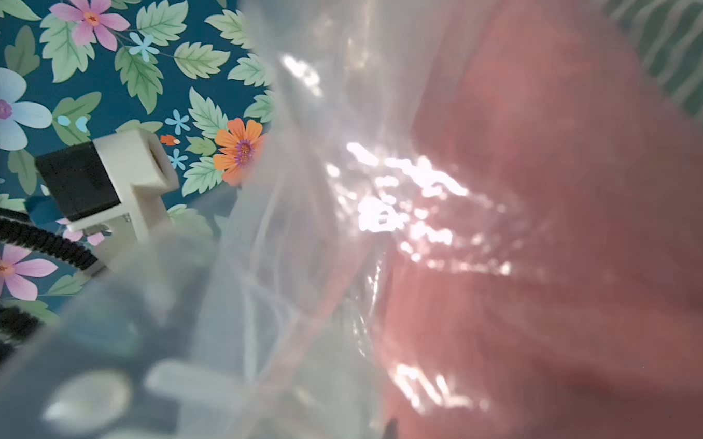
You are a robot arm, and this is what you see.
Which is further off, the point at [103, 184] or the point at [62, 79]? When the point at [103, 184] and the point at [62, 79] are compared by camera distance, the farther is the point at [62, 79].
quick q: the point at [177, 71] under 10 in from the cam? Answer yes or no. no
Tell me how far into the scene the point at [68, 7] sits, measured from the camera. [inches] The point at [68, 7] appears at a camera distance of 20.1 in.
